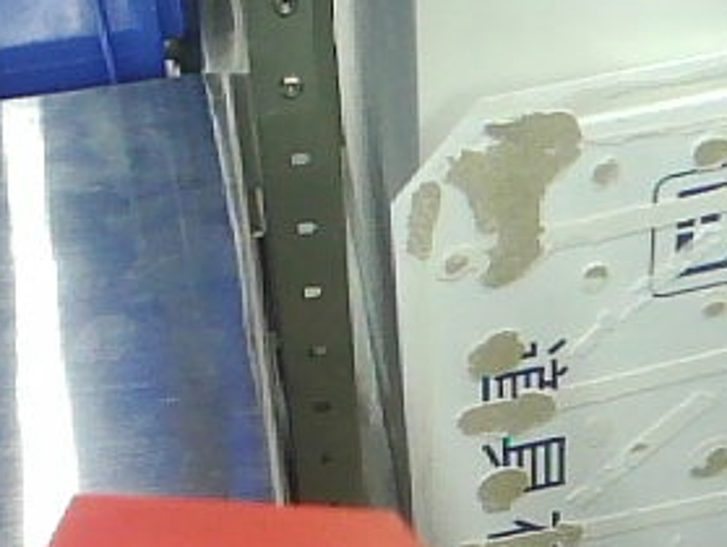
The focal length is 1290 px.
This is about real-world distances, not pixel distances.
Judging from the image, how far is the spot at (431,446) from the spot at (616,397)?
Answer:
14.6 centimeters.
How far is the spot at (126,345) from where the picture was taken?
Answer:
43.0 centimeters.
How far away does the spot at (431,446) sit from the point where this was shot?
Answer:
99.2 centimeters.
